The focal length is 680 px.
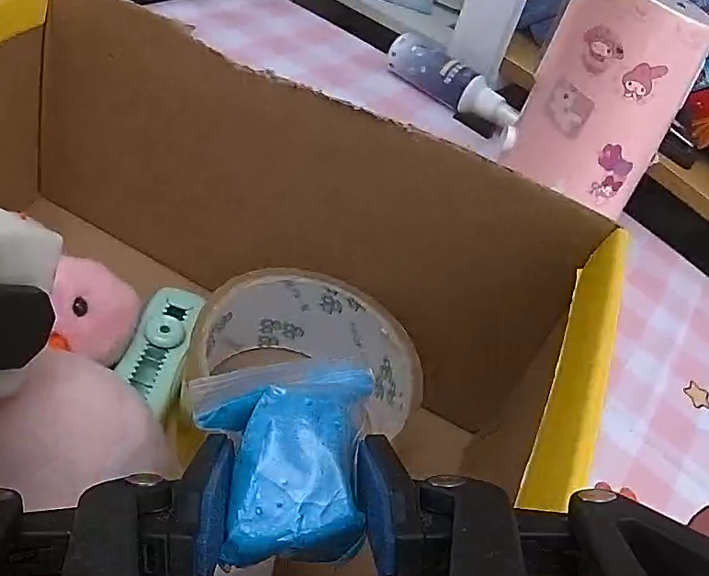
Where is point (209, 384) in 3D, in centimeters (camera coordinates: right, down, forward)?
(-3.2, 2.2, 15.0)

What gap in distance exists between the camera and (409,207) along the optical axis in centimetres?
23.0

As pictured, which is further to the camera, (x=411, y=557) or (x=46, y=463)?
(x=46, y=463)

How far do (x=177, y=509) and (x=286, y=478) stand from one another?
0.114 ft

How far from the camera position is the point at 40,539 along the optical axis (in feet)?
0.267

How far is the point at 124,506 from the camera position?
83 mm

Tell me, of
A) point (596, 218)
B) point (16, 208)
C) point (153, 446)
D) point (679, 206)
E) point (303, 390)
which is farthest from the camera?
point (679, 206)

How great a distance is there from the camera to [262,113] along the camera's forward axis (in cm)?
23.2

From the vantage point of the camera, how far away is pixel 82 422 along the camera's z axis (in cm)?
15.7

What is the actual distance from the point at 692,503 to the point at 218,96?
282 mm

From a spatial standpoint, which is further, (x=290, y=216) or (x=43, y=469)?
(x=290, y=216)

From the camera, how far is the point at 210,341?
22.9cm

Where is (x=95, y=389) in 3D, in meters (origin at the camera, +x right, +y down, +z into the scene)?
(-0.066, 0.026, 0.165)

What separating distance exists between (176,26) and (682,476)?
0.996ft

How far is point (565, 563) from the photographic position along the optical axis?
8.8 cm

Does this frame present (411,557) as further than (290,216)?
No

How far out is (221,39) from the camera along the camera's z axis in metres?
0.483

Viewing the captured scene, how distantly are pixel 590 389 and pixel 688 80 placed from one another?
26.0 cm

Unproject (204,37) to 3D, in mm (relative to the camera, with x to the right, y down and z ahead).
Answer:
(-109, -187, 477)

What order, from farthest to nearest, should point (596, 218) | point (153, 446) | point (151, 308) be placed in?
point (151, 308) > point (596, 218) > point (153, 446)

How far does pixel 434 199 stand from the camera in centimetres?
22.5

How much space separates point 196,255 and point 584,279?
15.8 centimetres

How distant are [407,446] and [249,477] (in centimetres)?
15.0
